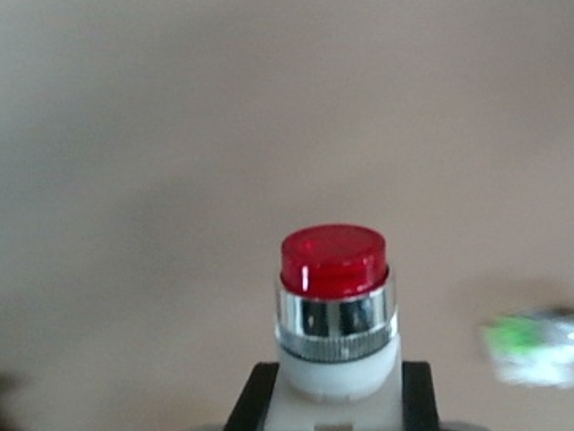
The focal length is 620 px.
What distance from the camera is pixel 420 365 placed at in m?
0.16

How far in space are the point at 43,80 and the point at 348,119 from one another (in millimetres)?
146

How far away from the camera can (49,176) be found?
1.082ft

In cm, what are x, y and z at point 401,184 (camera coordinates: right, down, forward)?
(6.3, -1.7, 33.1)

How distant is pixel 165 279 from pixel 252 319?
0.183ft

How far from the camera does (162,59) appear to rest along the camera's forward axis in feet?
0.98

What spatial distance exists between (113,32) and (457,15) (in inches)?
6.41

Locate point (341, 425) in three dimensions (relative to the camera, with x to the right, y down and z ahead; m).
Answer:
(0.012, 0.044, 0.133)

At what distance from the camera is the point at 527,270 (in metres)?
0.36

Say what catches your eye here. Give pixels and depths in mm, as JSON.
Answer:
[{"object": "red button", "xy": [333, 308], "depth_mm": 133}]

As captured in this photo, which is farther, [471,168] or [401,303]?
[401,303]

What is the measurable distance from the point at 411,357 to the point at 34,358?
224 millimetres

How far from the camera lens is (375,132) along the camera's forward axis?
12.46 inches

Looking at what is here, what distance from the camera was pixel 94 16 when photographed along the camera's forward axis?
0.949 ft

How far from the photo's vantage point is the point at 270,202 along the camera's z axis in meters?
0.34

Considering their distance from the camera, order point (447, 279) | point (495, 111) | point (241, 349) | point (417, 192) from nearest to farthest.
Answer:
1. point (495, 111)
2. point (417, 192)
3. point (447, 279)
4. point (241, 349)

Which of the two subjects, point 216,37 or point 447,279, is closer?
point 216,37

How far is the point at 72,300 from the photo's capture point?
0.37 meters
